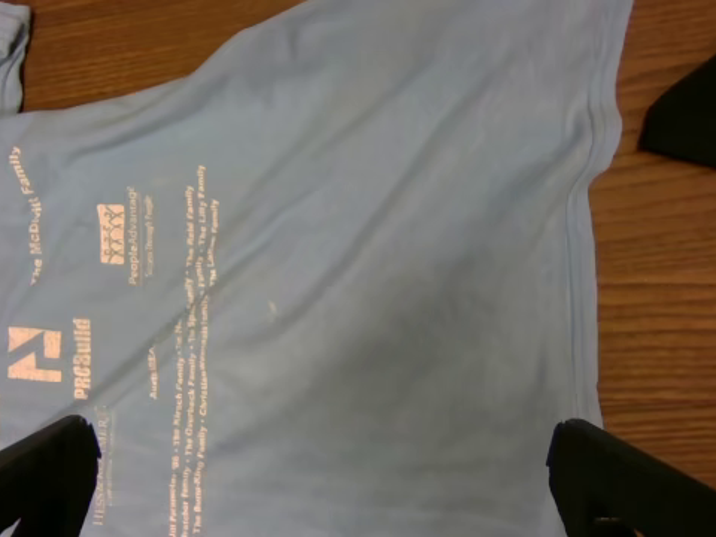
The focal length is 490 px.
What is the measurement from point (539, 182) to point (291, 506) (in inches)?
9.80

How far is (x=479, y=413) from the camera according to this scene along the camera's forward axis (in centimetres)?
29.3

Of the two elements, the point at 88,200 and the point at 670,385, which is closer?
the point at 670,385

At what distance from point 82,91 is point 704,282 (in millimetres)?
402

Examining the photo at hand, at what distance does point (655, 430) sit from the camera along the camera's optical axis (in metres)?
0.286

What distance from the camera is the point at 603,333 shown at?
288 mm

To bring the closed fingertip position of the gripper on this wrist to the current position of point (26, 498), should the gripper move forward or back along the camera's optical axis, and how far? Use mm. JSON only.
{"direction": "back", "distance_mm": 25}

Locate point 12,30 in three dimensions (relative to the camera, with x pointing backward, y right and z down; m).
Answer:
(-0.315, -0.240, -0.166)

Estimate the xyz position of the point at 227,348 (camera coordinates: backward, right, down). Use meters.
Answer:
(-0.305, -0.084, 0.051)

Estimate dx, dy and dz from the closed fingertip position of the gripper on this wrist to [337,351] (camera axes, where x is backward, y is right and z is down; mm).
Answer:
(-205, -6, 17)

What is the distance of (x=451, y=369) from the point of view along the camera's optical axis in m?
0.294

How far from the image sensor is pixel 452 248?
0.294 meters

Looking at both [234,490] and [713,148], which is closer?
[713,148]

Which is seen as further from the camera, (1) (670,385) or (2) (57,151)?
(2) (57,151)

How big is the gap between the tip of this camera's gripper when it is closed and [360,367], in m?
0.206

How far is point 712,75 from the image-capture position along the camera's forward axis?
10.92 inches

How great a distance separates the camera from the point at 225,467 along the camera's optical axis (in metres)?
0.306

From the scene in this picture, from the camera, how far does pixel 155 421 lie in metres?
0.309

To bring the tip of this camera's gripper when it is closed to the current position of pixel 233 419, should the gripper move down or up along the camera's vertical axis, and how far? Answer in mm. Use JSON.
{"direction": "down", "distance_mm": 63}

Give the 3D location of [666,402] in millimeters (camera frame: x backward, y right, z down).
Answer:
(-286, 174, 76)

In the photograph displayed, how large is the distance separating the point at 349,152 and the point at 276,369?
0.142 meters

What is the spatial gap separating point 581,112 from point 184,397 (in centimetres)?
29.9

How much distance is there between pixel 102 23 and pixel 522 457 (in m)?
0.386

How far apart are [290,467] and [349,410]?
0.053 meters

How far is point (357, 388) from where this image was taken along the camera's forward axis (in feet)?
0.979
